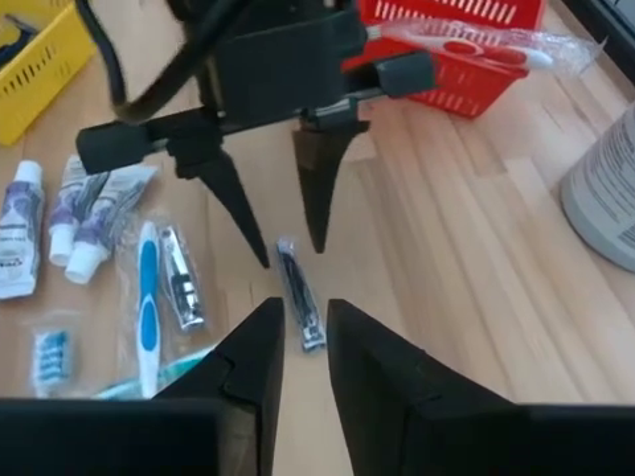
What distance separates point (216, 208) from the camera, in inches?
About 11.9 inches.

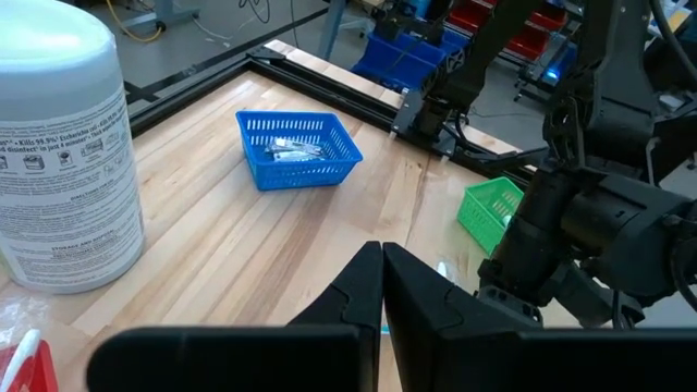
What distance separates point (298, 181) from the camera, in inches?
About 18.8 inches.

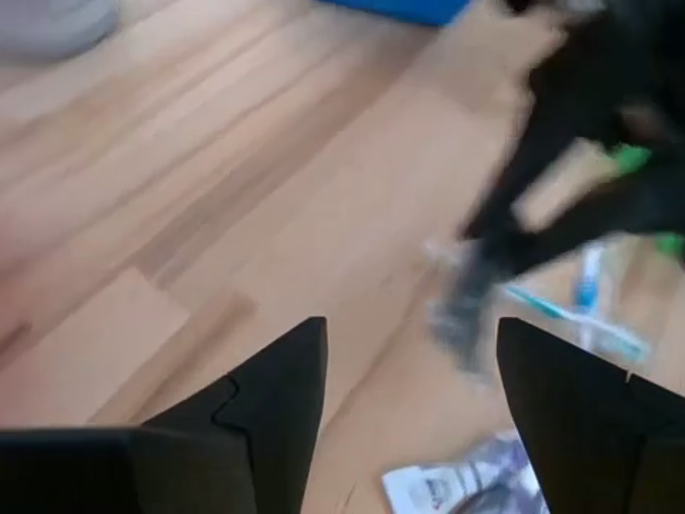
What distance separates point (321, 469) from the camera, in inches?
About 9.5 inches.

